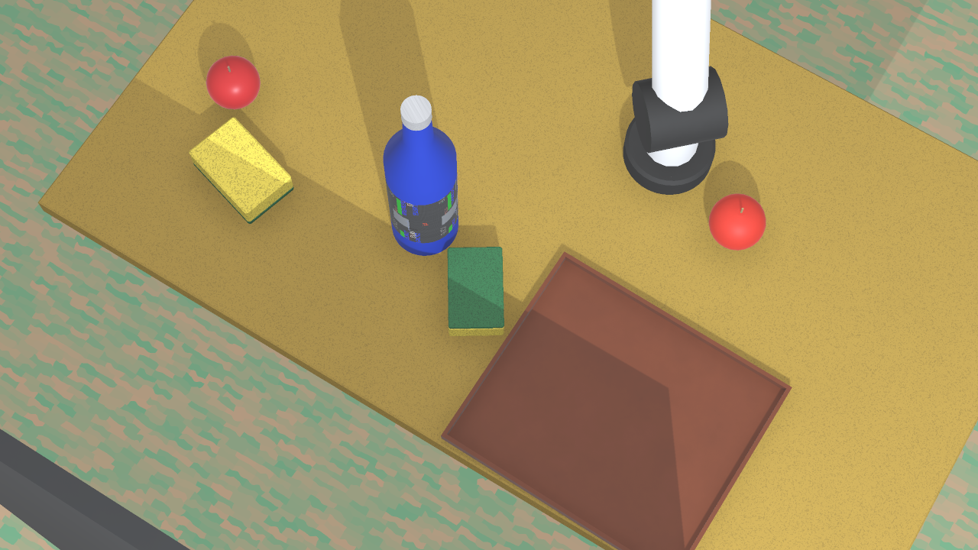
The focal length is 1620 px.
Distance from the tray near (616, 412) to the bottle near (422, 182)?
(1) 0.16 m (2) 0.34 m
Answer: 2
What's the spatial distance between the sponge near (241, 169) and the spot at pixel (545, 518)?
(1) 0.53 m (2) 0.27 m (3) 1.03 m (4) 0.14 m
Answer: 3
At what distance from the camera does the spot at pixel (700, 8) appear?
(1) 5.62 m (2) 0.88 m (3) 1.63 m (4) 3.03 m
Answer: 3
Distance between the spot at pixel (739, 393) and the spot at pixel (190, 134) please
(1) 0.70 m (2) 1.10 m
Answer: 1
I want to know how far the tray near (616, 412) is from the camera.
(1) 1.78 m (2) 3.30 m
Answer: 1
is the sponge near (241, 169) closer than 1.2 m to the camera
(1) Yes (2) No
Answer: 2
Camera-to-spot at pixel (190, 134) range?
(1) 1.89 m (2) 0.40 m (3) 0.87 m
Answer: 1
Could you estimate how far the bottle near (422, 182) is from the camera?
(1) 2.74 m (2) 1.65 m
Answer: 2
